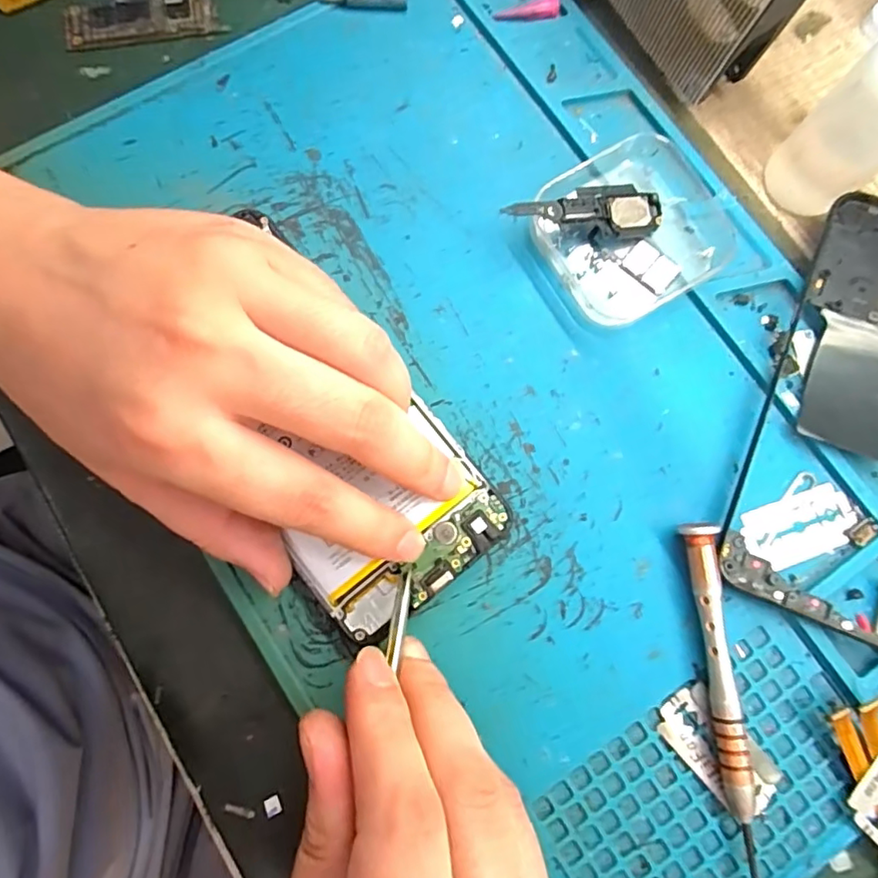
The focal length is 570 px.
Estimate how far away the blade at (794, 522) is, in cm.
20.8
